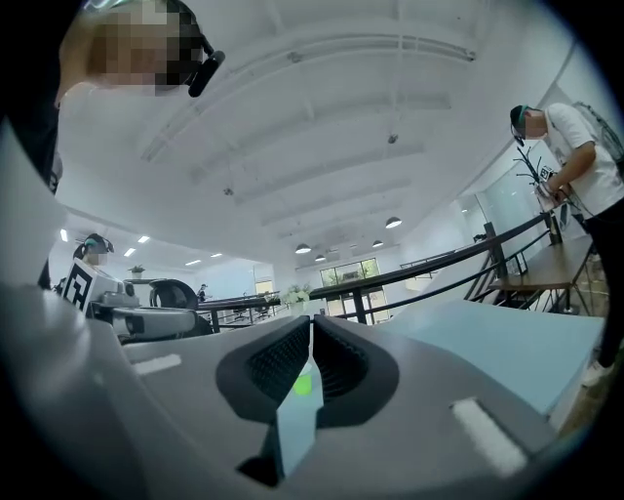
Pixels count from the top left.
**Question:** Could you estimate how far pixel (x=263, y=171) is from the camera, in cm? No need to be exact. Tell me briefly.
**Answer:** The distance between the lens and pixel (x=263, y=171) is 314 cm.

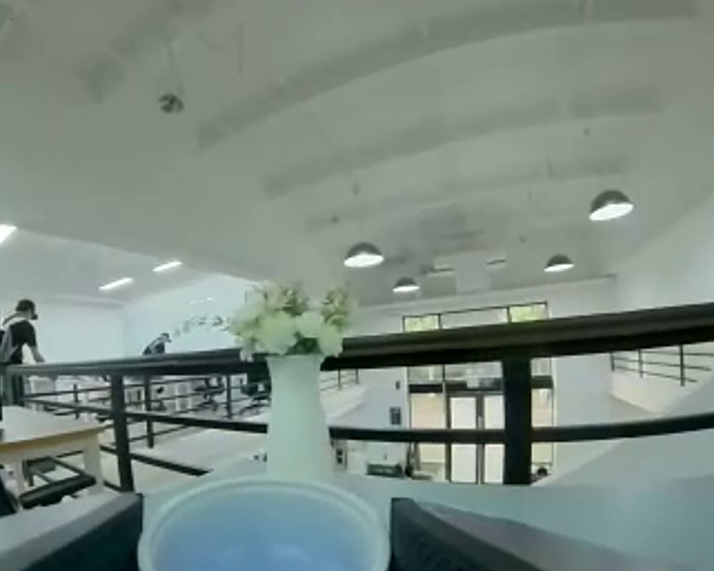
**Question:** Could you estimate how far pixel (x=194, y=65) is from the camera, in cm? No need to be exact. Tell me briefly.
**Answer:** The distance between the lens and pixel (x=194, y=65) is 267 cm.

